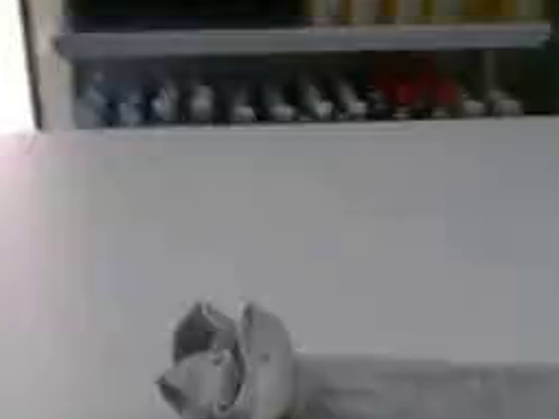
(1) Would the spot at pixel x=535, y=380 be more than 800 millimeters from the camera in this shot?
Solution: No
(2) Could you estimate how much farther the spot at pixel x=360, y=42 is from the camera than the spot at pixel x=551, y=137? Measure in millimeters. Reply in plain English.
Solution: The difference in camera distance, the spot at pixel x=360, y=42 minus the spot at pixel x=551, y=137, is 742 millimeters.
(3) whats closer to the camera the spot at pixel x=522, y=310 or the spot at pixel x=406, y=60
Reply in plain English.
Solution: When the spot at pixel x=522, y=310 and the spot at pixel x=406, y=60 are compared by distance to the camera, the closer is the spot at pixel x=522, y=310.
(4) What's the distance to the spot at pixel x=183, y=189 from the camera position? Measure in millimeters. Reply in plain English.
Solution: By my estimate, the spot at pixel x=183, y=189 is 475 millimeters from the camera.
(5) Please compute the straight-line distance between the spot at pixel x=183, y=189 and the spot at pixel x=535, y=380. Measure in millimeters. Reply in plain English.
Solution: The direct distance between the spot at pixel x=183, y=189 and the spot at pixel x=535, y=380 works out to 254 millimeters.
(6) Checking: how far is the spot at pixel x=314, y=376 from the spot at pixel x=551, y=137? Measure in millimeters. Reply in plain English.
Solution: The spot at pixel x=314, y=376 and the spot at pixel x=551, y=137 are 367 millimeters apart.
(7) Measure the spot at pixel x=406, y=60 to the spot at pixel x=522, y=310, straight line. Measure in millimeters. Reply in plain English.
Solution: In the real scene, the spot at pixel x=406, y=60 and the spot at pixel x=522, y=310 are separated by 1226 millimeters, point to point.
(8) What depth would a depth sensor at the camera report for the spot at pixel x=314, y=376? Measure in millimeters. Reply in plain English.
Solution: Relative to the camera, the spot at pixel x=314, y=376 sits at a depth of 301 millimeters.
